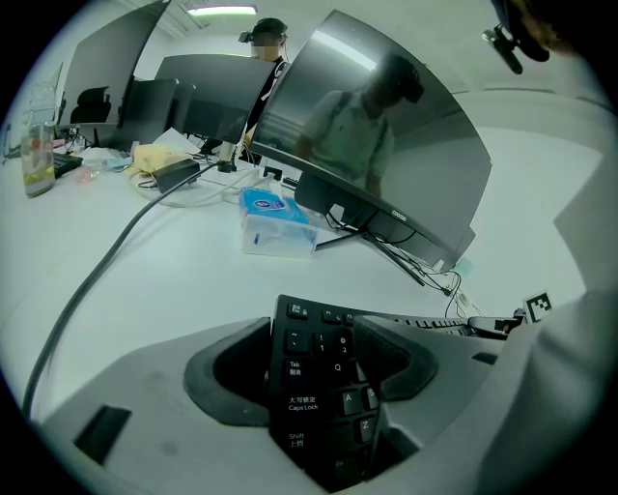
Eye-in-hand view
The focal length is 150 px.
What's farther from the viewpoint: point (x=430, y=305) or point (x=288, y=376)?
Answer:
point (x=430, y=305)
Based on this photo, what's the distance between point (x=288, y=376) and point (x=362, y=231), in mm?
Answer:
346
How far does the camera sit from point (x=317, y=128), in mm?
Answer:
187
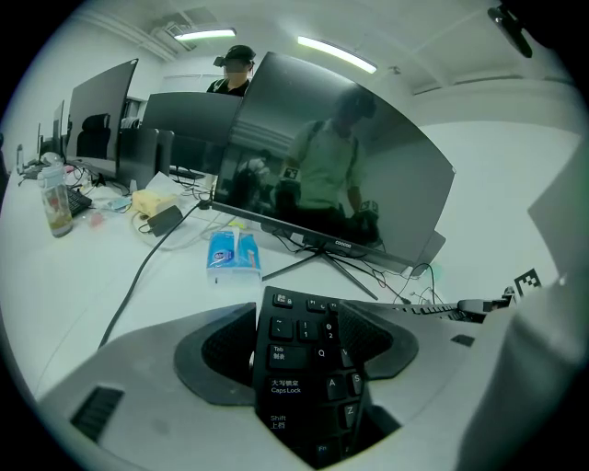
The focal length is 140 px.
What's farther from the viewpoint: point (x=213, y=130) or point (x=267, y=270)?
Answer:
point (x=213, y=130)
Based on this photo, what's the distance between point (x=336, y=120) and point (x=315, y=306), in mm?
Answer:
304
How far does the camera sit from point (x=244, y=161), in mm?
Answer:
230
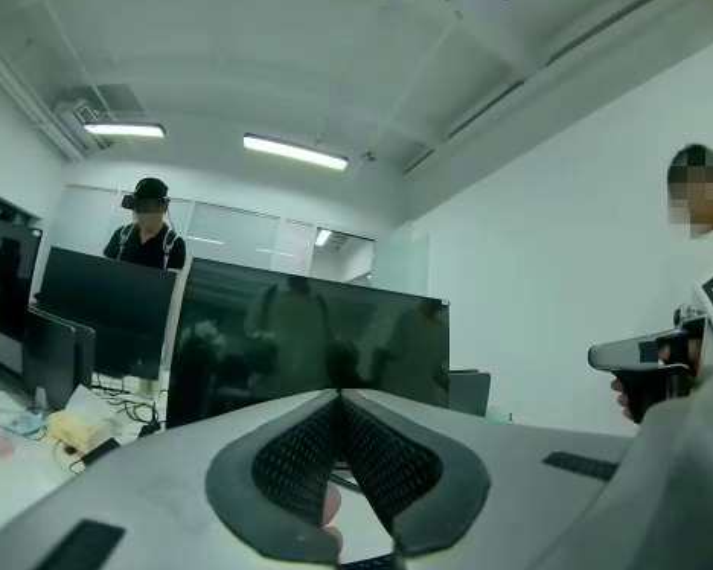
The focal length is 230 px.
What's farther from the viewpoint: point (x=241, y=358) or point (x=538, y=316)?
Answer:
point (x=538, y=316)
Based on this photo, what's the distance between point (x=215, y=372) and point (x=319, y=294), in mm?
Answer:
242
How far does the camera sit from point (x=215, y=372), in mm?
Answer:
344
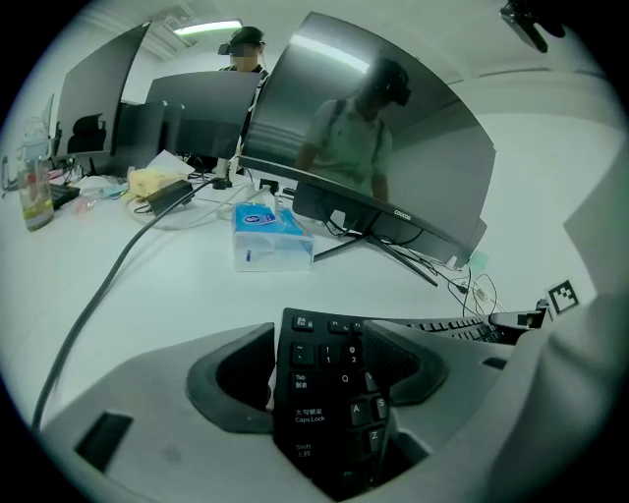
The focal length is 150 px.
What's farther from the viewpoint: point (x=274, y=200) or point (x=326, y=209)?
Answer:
point (x=326, y=209)
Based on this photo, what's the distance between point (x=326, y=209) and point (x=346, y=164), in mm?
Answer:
155
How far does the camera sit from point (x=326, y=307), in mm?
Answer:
157
